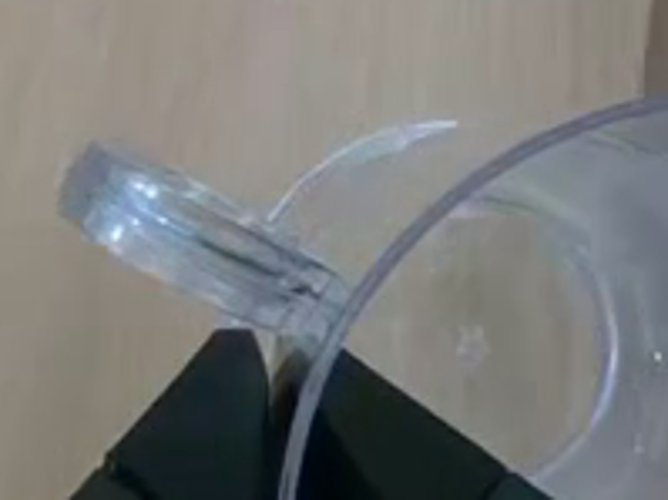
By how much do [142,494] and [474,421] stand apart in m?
0.16

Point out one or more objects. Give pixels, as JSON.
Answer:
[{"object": "handle", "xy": [169, 213]}]

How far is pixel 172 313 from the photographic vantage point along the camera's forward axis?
0.721 ft

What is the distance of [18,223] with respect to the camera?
223 mm

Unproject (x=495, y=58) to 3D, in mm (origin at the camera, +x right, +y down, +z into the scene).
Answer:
(33, -41, 238)

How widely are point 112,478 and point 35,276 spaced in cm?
15.6

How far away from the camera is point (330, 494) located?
0.271 feet

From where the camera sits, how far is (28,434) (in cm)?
21.3

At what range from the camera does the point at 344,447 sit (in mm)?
81

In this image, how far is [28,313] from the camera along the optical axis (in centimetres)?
21.9

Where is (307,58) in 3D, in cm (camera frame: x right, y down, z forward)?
(-0.6, -4.1, 23.3)

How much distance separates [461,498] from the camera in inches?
2.87

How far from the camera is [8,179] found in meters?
0.23
